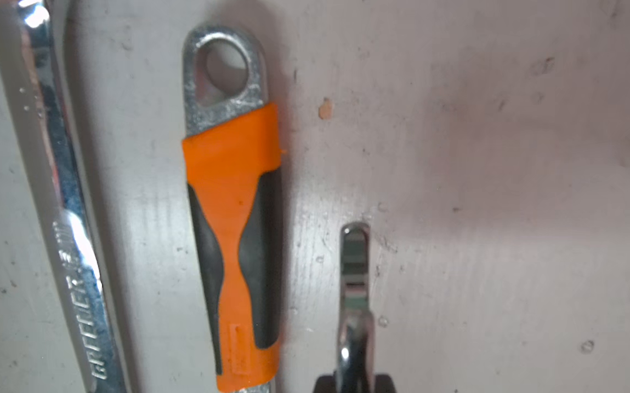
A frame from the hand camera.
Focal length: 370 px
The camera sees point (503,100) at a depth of 0.101 m.
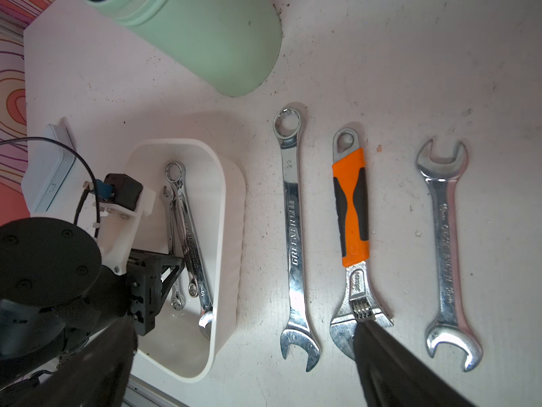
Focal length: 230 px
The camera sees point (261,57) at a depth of 0.239 m.
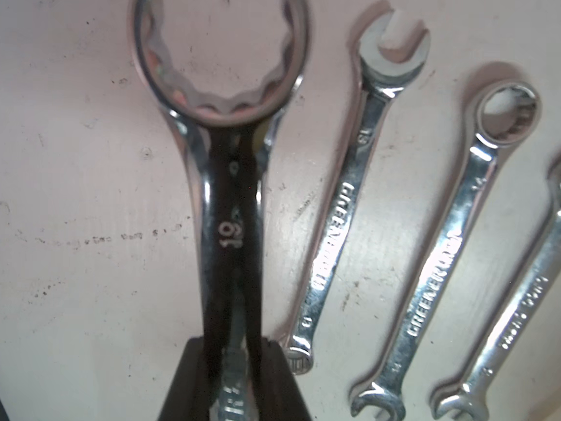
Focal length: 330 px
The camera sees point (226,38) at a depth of 0.123 m.
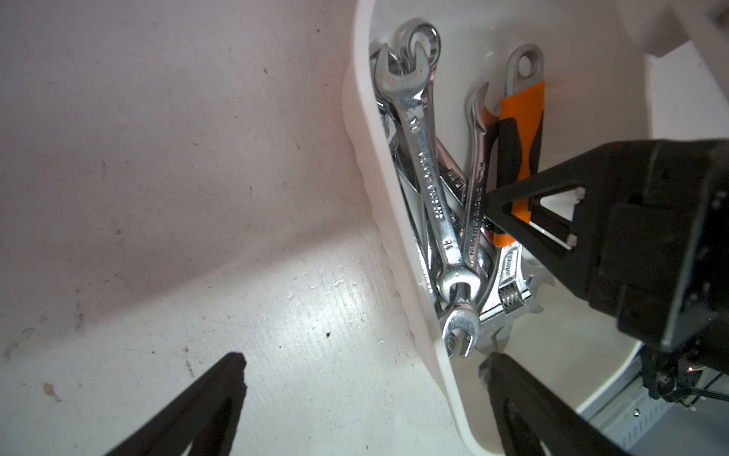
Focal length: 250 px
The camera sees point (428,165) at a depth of 0.157 m.
